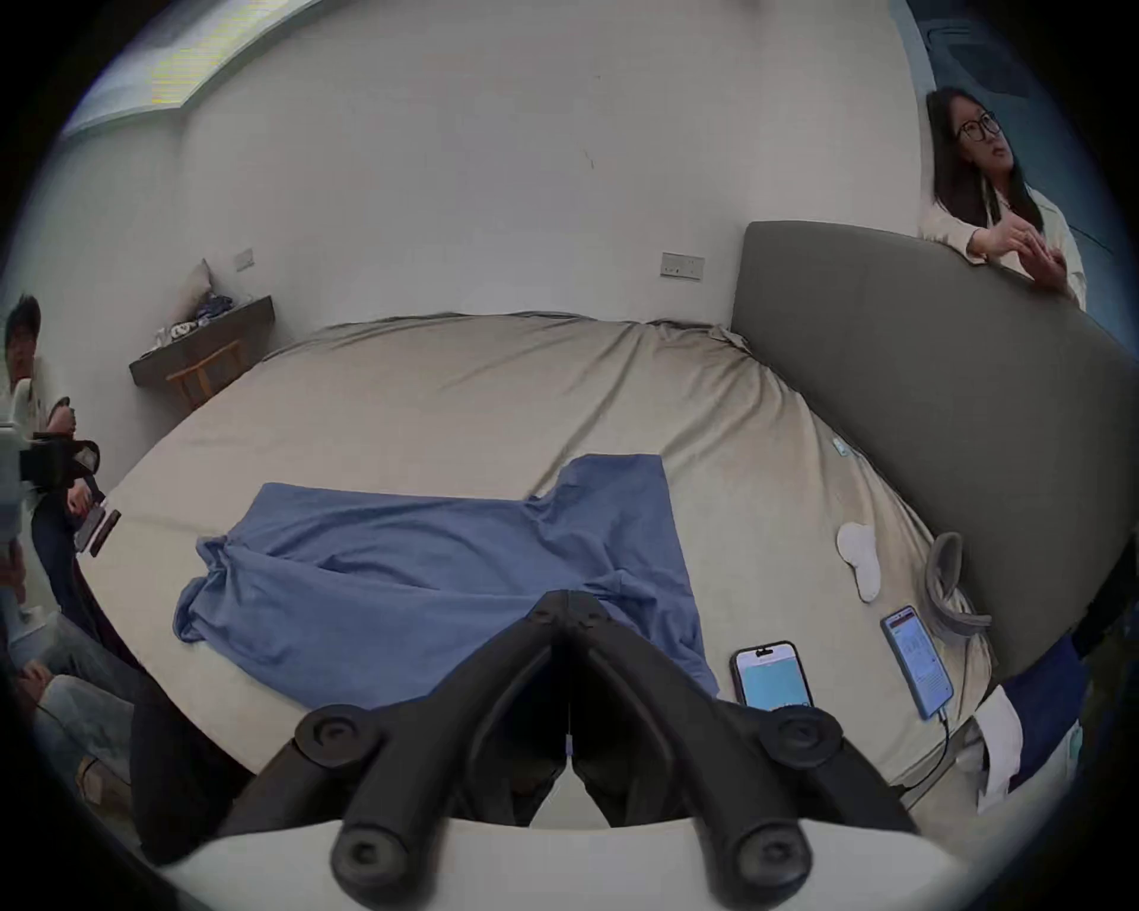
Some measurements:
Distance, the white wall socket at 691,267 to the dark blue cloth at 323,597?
Around 149.9 cm.
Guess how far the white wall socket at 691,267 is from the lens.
Maybe 118.1 cm.
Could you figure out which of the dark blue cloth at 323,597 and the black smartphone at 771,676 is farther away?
Farther: the dark blue cloth
